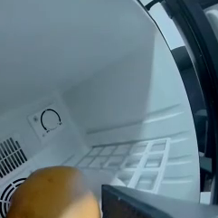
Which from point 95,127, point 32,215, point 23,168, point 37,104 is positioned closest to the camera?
point 32,215

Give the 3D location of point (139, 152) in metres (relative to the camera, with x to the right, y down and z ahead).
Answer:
(0.052, 0.069, 0.229)

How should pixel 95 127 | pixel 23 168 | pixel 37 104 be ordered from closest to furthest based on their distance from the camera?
pixel 23 168, pixel 37 104, pixel 95 127

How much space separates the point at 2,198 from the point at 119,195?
7.08 inches

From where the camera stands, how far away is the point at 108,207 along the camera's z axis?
0.078 metres

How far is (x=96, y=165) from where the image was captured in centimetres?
24.0

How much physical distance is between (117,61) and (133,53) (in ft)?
0.089

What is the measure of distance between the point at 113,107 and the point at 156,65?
9.7 cm

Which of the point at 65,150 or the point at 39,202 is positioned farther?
the point at 65,150

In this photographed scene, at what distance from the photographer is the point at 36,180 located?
0.071 meters

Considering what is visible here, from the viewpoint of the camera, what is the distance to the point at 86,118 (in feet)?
0.930

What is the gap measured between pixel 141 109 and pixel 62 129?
15.2cm

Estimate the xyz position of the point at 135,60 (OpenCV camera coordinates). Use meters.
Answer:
(0.040, -0.070, 0.205)

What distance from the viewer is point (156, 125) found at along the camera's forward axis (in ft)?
0.771

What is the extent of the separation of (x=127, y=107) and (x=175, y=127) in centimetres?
8.3

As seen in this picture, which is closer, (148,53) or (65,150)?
(148,53)

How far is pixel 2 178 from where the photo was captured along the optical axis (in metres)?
0.140

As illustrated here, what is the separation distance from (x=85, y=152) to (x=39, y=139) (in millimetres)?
115

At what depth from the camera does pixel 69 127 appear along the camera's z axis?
28.2cm

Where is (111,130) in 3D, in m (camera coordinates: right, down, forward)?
(0.006, 0.042, 0.273)

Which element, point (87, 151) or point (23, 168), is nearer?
point (23, 168)

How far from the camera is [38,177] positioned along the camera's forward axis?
0.073 m

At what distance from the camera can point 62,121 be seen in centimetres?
26.9
